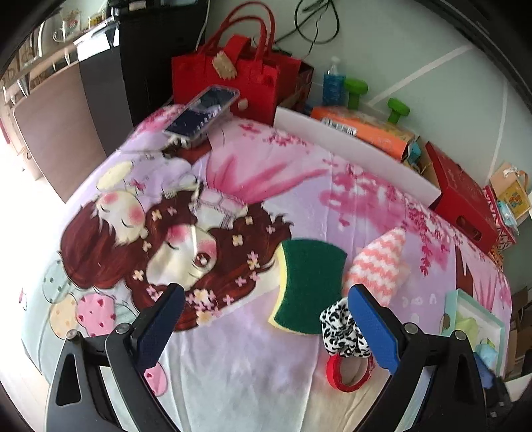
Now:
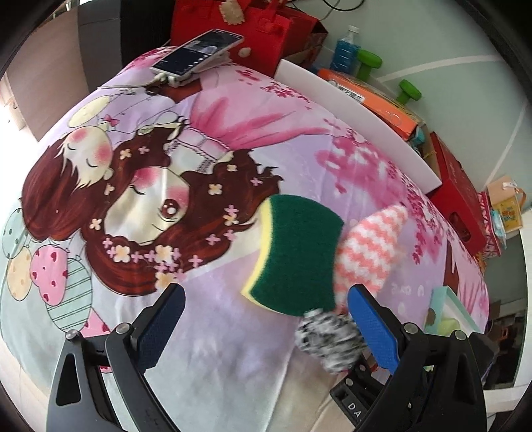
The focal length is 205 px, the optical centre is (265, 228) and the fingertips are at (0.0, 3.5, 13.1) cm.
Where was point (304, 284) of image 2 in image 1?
[318, 308]
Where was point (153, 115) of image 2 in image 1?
[174, 179]
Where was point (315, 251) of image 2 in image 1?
[324, 281]
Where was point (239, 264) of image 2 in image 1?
[264, 298]
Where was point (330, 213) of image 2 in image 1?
[333, 248]
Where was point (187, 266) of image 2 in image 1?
[221, 304]
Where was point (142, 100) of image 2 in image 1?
[161, 164]
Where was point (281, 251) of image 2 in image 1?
[296, 285]
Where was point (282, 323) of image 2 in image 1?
[304, 342]
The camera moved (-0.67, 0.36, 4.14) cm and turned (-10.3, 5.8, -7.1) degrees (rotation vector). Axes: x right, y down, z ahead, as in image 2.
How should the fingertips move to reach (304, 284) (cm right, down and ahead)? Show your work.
In image 1: (318, 308)
Lens distortion: too large to triangulate
Depth ~ 15.1 cm
Right of the camera = (x - centre x) * depth / focal length = (304 - 265) * 15.1 / 205 = 2.9 cm
Down from the camera = (y - centre y) * depth / focal length = (284 - 228) * 15.1 / 205 = 4.1 cm
Offset = (right, down, depth) - fingertips = (2.9, 4.1, 15.1) - (0.0, 3.5, 13.1) = (2.9, 0.6, 2.0) cm
Would the fingertips close on that exact spot? no
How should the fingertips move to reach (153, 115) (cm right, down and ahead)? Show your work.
In image 1: (174, 179)
Lens distortion: too large to triangulate
Depth ~ 19.2 cm
Right of the camera ~ -13.5 cm
Down from the camera ~ -13.6 cm
Offset = (right, down, depth) - fingertips = (-13.5, -13.6, 19.2) - (0.0, 3.5, 13.1) = (-13.5, -17.1, 6.1) cm
Would the fingertips close on that exact spot? no
